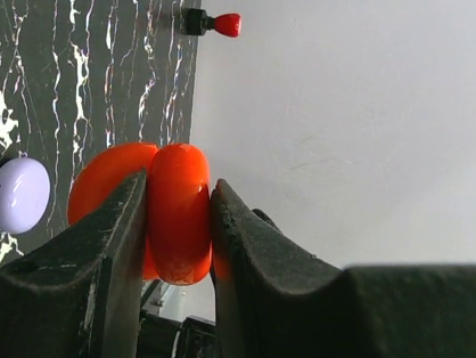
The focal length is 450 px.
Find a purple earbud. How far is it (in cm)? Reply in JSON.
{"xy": [17, 198], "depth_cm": 27.7}
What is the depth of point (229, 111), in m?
0.783
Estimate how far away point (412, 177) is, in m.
0.716
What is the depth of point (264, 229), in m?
0.095
